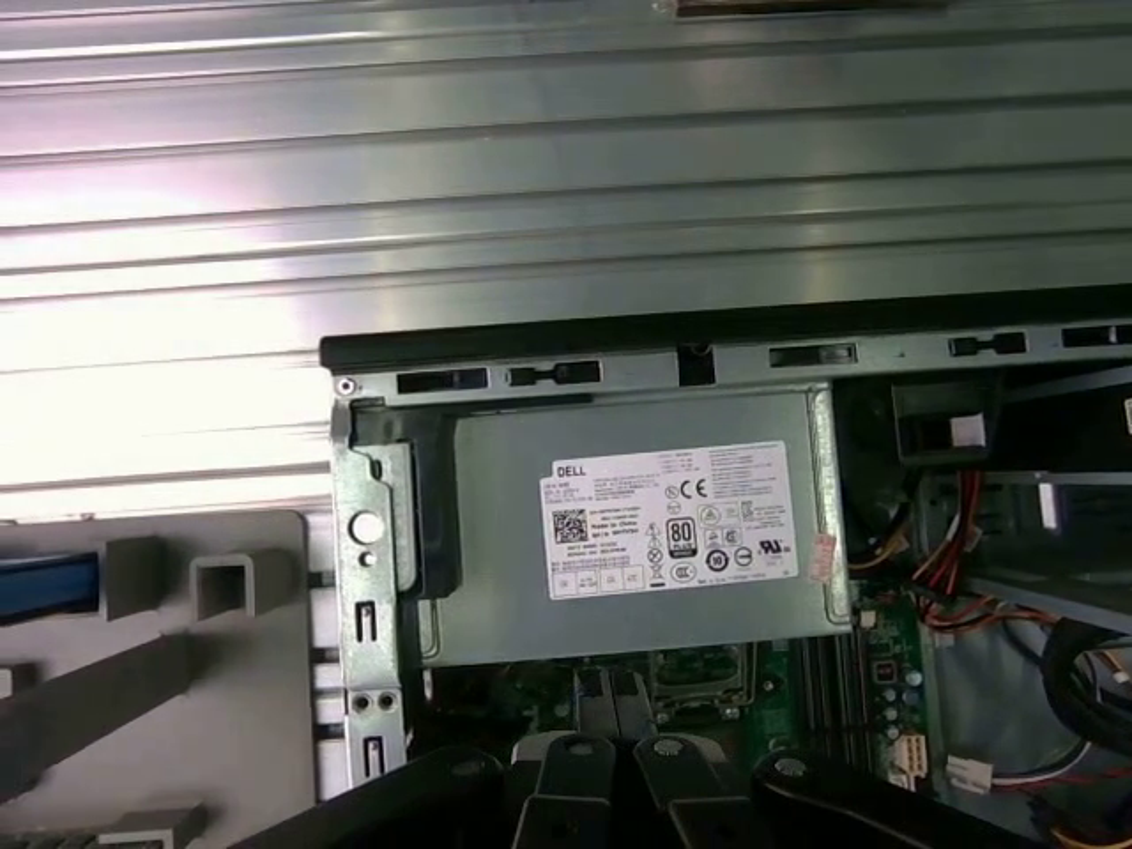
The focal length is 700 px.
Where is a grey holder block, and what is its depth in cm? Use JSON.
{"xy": [253, 582], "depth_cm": 32.6}
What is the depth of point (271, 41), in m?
0.389
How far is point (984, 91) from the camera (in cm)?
39.4
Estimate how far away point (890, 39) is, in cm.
39.5
